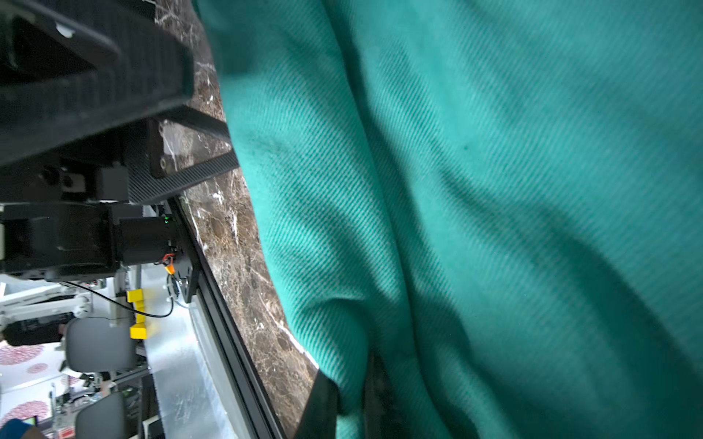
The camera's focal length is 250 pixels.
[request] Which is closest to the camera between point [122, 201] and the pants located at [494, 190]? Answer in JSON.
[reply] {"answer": "pants located at [494, 190]"}
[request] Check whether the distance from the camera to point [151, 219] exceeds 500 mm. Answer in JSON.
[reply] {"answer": false}
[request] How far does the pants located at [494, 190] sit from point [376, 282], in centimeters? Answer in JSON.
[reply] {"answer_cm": 4.5}
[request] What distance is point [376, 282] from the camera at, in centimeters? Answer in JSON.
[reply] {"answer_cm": 8.6}
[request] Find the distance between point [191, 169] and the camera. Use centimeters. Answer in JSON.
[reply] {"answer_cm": 14.2}
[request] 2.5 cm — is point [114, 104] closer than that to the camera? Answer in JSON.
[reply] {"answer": false}
